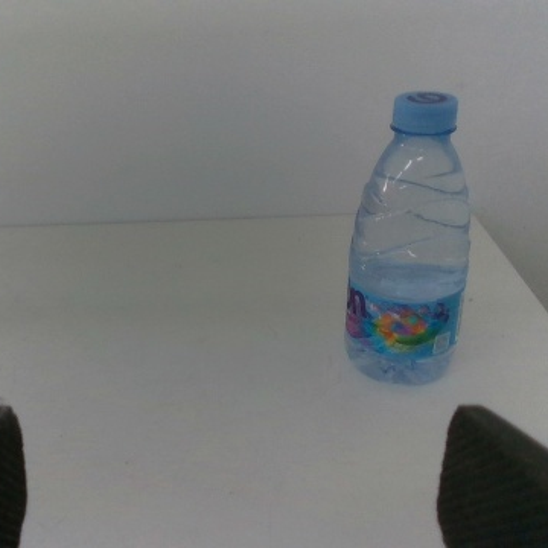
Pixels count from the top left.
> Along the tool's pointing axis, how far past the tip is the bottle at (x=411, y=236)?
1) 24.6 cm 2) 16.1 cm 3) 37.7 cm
1)
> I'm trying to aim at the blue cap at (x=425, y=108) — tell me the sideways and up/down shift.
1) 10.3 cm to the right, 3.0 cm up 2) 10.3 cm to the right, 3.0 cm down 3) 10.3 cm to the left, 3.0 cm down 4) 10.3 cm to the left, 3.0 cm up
1)
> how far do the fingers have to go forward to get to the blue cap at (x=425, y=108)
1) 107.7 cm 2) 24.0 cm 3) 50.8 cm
2)
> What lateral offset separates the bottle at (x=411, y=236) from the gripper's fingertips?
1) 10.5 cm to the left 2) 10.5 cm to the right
2)
